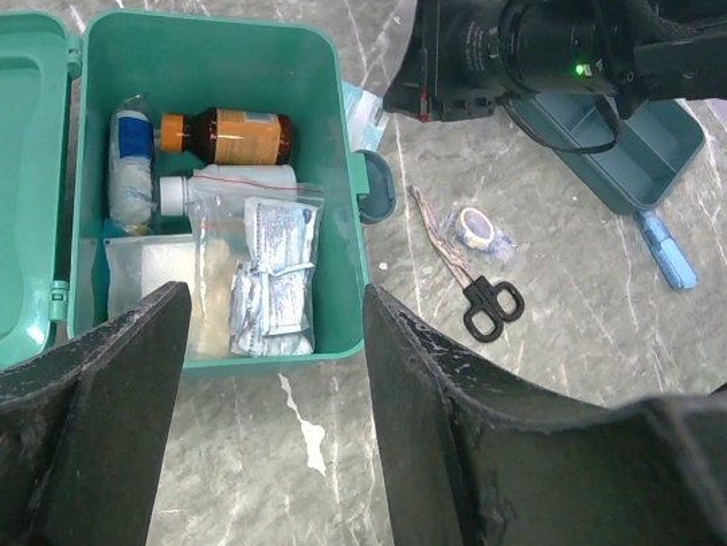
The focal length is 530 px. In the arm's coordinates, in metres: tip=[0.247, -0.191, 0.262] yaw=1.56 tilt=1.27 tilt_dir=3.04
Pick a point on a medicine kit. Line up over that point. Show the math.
Medicine kit: at (217, 55)
Where the gripper would land: (235, 365)
Error right in the picture ≈ -0.019 m
Error up in the picture ≈ 0.211 m
Picture right, in the arm's axes = (cos(yaw), sin(yaw)) = (cos(1.56), sin(1.56)) = (0.011, 1.000)
Picture up, in the arm's axes = (-sin(yaw), cos(yaw)) = (-1.000, 0.011)
Move = error right × picture right + error up × picture up = -0.019 × (0.011, 1.000) + 0.211 × (-1.000, 0.011) = (-0.211, -0.017) m
Goal = tip + move = (0.247, -0.191) + (-0.211, -0.017) = (0.036, -0.208) m
Length of the move = √((-0.211)² + (-0.017)²) = 0.212 m
Lined up before the move (within 0.02 m)? 0.212 ≥ 0.02, so no
